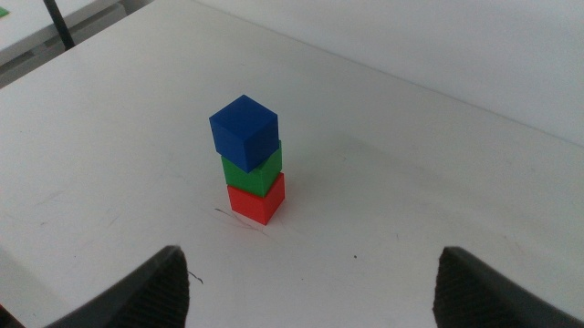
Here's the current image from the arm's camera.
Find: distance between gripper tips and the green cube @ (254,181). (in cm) 34.5
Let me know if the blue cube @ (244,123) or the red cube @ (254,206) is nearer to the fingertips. blue cube
